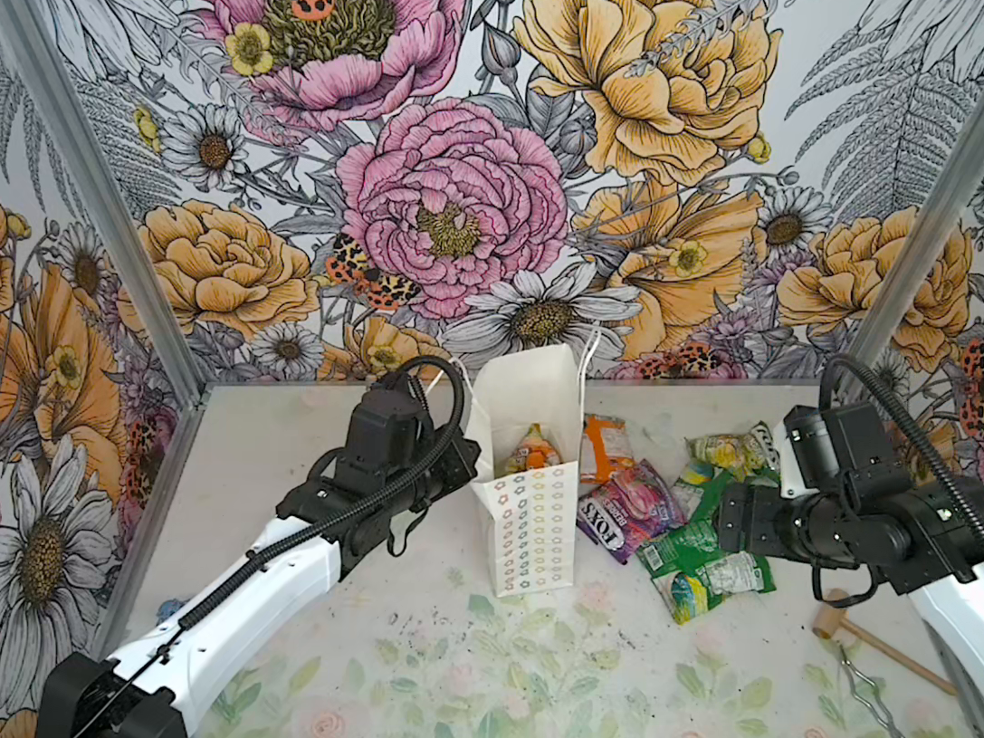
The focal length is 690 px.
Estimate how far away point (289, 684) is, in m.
0.895
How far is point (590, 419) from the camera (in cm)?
115.3
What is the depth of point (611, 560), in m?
1.000
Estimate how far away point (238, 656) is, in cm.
49.4
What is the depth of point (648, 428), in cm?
118.5
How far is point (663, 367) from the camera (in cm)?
126.3
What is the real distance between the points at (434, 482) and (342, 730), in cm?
36.9
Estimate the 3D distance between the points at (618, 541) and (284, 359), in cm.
67.8
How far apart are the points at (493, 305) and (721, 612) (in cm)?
59.1
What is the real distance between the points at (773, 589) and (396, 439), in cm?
62.7
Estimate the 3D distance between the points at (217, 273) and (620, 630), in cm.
82.5
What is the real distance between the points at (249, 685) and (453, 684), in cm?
26.6
